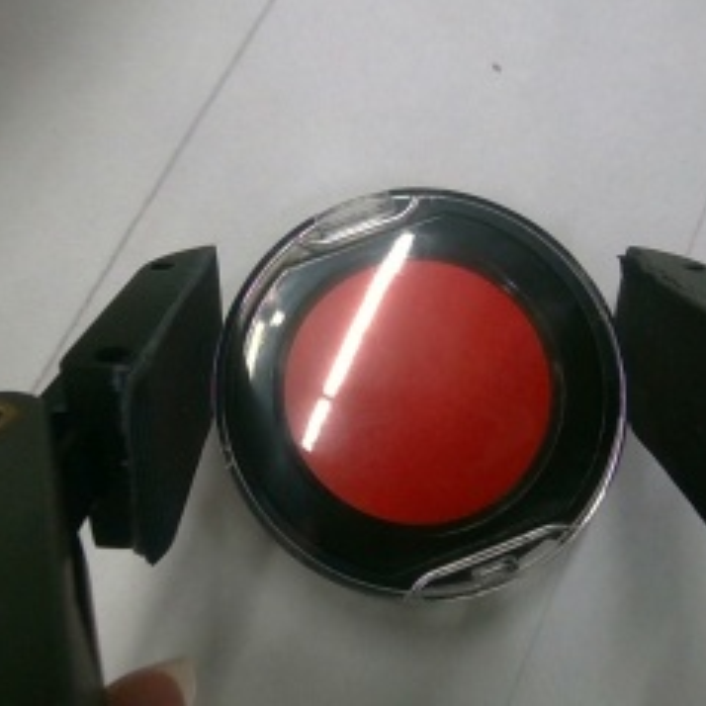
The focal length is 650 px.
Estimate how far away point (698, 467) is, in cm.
8.1
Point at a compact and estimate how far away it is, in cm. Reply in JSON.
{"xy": [422, 384], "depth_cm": 8.9}
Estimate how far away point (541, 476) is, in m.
0.086
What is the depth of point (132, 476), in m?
0.072
